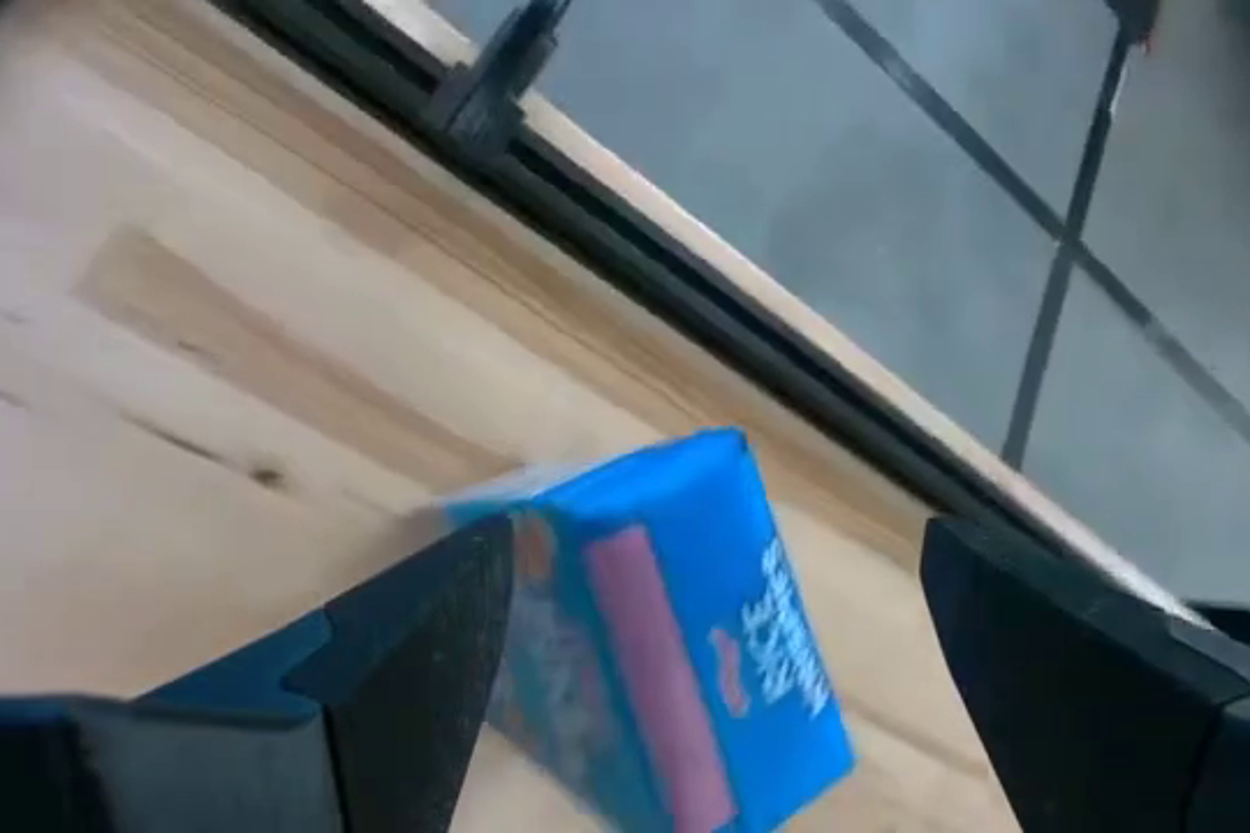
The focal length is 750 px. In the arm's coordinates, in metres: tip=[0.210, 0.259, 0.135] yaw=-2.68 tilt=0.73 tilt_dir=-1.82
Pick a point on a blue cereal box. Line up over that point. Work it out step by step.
Blue cereal box: at (663, 697)
Where the gripper would land: (663, 555)
Error right in the picture ~ 0.001 m
Error up in the picture ~ -0.024 m
Picture right, in the arm's axes = (cos(yaw), sin(yaw)) = (cos(-2.68), sin(-2.68)) = (-0.895, -0.445)
Picture up, in the arm's axes = (-sin(yaw), cos(yaw)) = (0.445, -0.895)
Move = error right * picture right + error up * picture up = 0.001 * (-0.895, -0.445) + (-0.024) * (0.445, -0.895) = (-0.012, 0.021) m
Goal = tip + move = (0.210, 0.259) + (-0.012, 0.021) = (0.198, 0.280) m
Length of the move = sqrt((-0.012)**2 + 0.021**2) = 0.024 m
Lined up before the move (within 0.02 m)? 0.024 >= 0.02, so no
